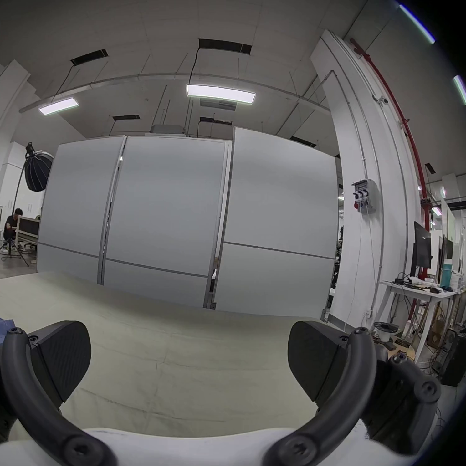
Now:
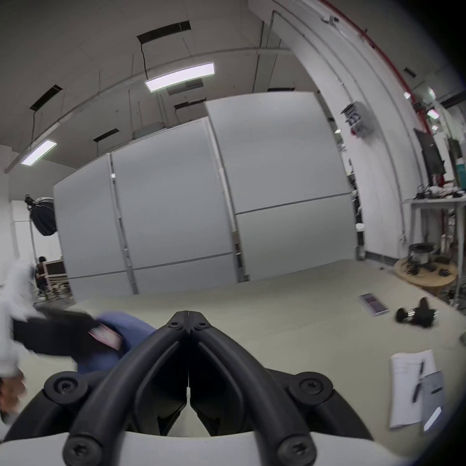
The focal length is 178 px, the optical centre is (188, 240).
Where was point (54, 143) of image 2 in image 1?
[77, 104]
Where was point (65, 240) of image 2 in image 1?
[49, 203]
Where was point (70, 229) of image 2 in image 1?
[59, 194]
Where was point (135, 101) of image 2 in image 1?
[167, 97]
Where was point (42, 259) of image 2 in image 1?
[19, 211]
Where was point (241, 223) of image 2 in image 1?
[224, 252]
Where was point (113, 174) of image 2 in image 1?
[121, 157]
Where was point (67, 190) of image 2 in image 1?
[70, 154]
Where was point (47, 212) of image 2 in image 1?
[42, 167]
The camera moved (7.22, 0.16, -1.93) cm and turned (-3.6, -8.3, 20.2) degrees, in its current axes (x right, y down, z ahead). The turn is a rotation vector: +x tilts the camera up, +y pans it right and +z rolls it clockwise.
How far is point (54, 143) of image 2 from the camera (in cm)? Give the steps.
Same point in image 1: (77, 104)
Lens distortion: too large to triangulate
Depth ~ 292.4 cm
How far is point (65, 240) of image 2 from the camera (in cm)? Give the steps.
Same point in image 1: (49, 203)
Lens distortion: too large to triangulate
Depth ~ 181.5 cm
